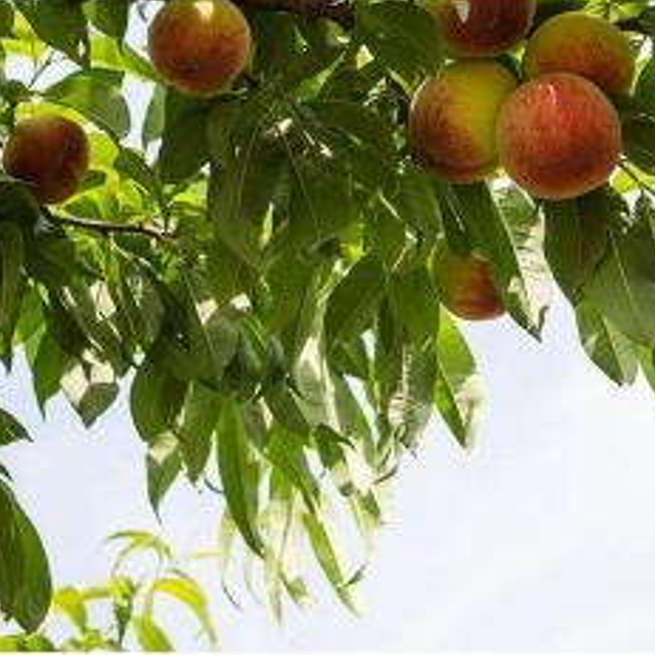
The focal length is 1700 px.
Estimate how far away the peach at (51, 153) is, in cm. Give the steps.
Opposite edges: (46, 113), (46, 205)
Actual size: about 13.4 cm
Apparent size = 205 - 113 = 92 px
Distance from the camera = focal length * actual size / apparent size = 1700 * 13.4 / 92 = 247.6 cm
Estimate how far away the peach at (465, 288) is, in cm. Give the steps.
Opposite edges: (469, 252), (469, 322)
Actual size: about 10.0 cm
Apparent size = 322 - 252 = 70 px
Distance from the camera = focal length * actual size / apparent size = 1700 * 10.0 / 70 = 242.9 cm
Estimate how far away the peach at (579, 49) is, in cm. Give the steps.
Opposite edges: (527, 43), (635, 69)
Actual size: about 14.0 cm
Apparent size = sqrt((635 - 527)^2 + (69 - 43)^2) = 111 px
Distance from the camera = focal length * actual size / apparent size = 1700 * 14.0 / 111 = 214.4 cm
